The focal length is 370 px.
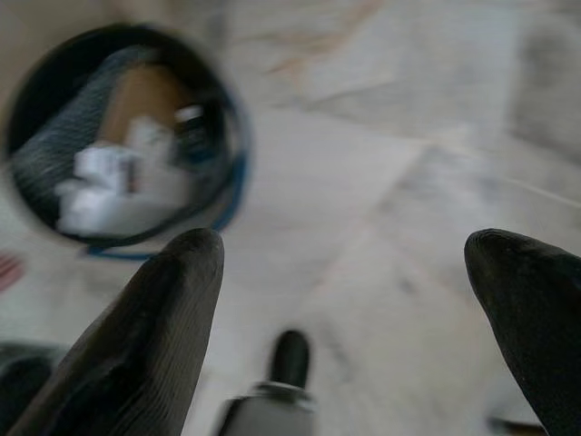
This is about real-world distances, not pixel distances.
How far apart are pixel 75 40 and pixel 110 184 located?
19.4 centimetres

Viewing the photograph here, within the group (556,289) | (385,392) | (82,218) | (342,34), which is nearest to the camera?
(556,289)

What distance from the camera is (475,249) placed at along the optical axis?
96 millimetres

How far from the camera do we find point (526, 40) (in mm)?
859

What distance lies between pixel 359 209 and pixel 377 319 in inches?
7.76

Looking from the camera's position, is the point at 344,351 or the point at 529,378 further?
the point at 344,351

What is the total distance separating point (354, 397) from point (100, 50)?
66.2cm

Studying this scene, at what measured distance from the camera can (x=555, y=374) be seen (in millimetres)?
68

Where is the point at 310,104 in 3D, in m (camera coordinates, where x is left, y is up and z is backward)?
(-0.050, 0.225, -0.767)

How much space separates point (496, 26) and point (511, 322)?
3.301 feet

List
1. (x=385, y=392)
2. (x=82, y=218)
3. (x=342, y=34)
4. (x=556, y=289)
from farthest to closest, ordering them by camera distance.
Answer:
(x=342, y=34) → (x=385, y=392) → (x=82, y=218) → (x=556, y=289)

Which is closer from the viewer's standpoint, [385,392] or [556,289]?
[556,289]

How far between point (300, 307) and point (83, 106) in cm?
45.5

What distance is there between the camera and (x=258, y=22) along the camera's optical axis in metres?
0.842

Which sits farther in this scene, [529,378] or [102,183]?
[102,183]

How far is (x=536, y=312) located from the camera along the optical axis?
0.233 ft

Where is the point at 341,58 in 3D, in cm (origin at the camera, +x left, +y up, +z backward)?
(-12.0, 33.8, -80.5)

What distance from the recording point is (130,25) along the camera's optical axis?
19.13 inches

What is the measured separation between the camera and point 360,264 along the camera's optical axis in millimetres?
661

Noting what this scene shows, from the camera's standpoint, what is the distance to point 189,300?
0.235 ft

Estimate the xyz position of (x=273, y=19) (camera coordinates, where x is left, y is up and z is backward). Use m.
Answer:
(0.030, 0.442, -0.841)

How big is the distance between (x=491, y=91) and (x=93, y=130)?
801 millimetres

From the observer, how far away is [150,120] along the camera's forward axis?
560mm
